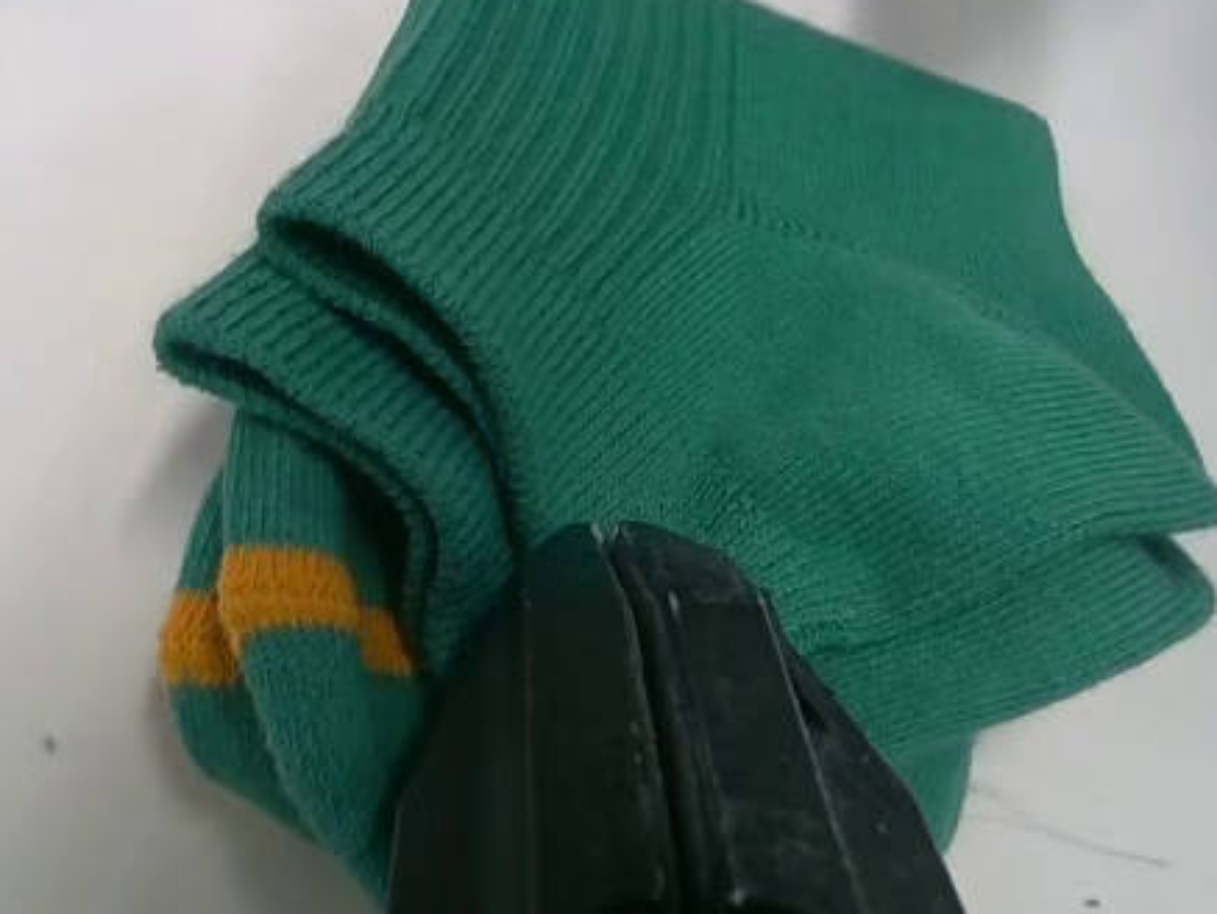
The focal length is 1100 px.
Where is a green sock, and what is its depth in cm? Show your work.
Position in the image: (639, 246)
Edge pixels: (269, 199), (1010, 714)
Size in pixels = sqrt((1010 - 269)**2 + (714 - 199)**2) = 902 px
True size ~ 8.3 cm
Distance from the camera = focal length * true size / size in pixels = 1100 * 8.3 / 902 = 10.1 cm
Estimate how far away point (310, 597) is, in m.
0.083
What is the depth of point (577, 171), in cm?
10.9
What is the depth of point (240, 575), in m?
0.082
